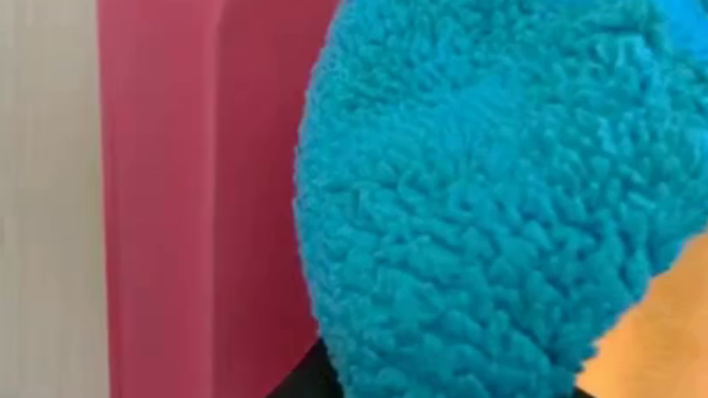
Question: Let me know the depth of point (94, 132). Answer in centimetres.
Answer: roughly 14.7 centimetres

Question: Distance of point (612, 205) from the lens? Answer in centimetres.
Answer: roughly 7.0 centimetres

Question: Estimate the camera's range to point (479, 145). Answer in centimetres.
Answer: roughly 7.2 centimetres

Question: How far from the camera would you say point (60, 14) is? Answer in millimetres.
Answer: roughly 141 millimetres

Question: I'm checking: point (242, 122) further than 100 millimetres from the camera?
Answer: yes

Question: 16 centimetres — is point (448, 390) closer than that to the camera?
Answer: yes

